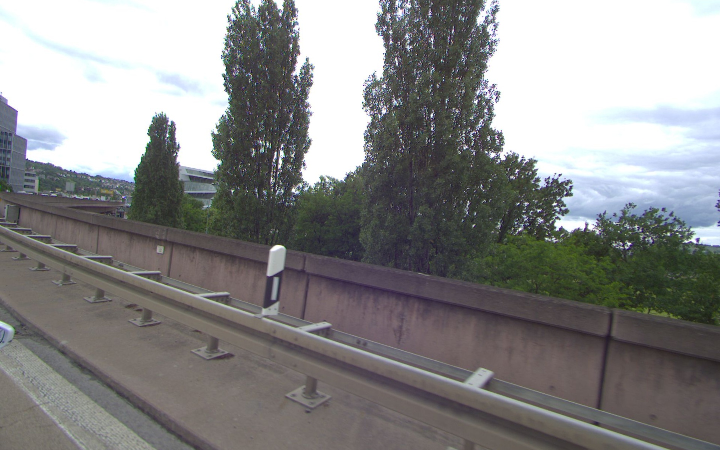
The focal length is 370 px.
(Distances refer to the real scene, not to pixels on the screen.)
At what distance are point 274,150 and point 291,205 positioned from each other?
3.38 metres

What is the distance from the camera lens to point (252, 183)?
20513 millimetres

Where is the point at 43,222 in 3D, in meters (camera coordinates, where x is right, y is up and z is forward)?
(-9.14, 0.34, 10.64)

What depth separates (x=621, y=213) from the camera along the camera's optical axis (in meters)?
22.5

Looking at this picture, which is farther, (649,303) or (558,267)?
(649,303)

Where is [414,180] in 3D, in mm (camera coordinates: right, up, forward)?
(2048, 2017, 14268)

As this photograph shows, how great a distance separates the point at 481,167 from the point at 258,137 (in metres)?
12.6

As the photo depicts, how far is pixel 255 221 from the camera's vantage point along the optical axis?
20913 mm

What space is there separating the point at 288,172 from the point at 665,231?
890 inches

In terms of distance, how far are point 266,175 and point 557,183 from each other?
2041 centimetres

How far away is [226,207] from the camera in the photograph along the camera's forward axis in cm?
2110

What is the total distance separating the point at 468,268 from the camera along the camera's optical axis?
13.3 m

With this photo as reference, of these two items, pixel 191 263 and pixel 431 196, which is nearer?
pixel 191 263

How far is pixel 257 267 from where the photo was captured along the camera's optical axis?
4967mm

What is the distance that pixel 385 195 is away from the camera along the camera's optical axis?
14283 mm

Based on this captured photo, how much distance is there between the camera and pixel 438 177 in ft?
43.9

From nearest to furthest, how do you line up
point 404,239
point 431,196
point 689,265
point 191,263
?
point 191,263 → point 431,196 → point 404,239 → point 689,265

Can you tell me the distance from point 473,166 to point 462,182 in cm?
147

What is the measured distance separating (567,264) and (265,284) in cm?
1683

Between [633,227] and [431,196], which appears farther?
[633,227]

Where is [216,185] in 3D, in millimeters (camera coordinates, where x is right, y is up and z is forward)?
(-8294, 2709, 21074)

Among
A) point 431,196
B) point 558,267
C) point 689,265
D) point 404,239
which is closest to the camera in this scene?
point 431,196

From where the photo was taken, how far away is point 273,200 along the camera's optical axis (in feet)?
76.0
